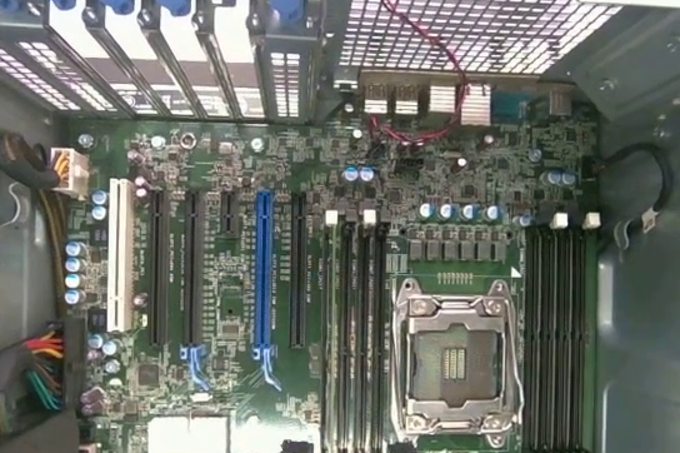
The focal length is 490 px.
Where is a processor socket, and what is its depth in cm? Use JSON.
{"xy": [456, 384], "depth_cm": 29.9}
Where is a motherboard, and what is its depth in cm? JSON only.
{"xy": [340, 288], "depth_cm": 29.7}
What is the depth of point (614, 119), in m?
0.256
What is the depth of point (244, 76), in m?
0.229
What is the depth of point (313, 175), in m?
0.298
